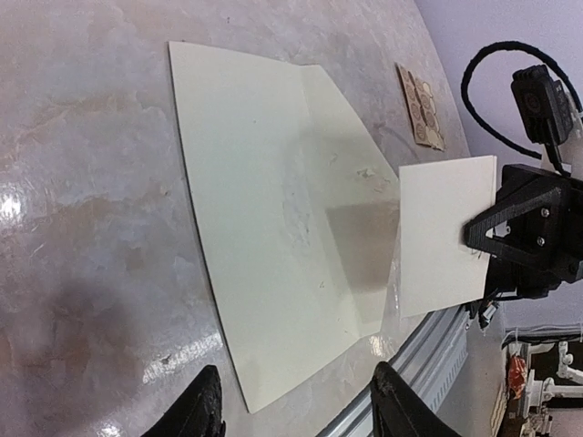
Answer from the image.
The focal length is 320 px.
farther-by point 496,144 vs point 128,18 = 17 inches
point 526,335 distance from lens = 24 inches
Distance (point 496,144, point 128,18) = 27 inches
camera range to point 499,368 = 23 inches
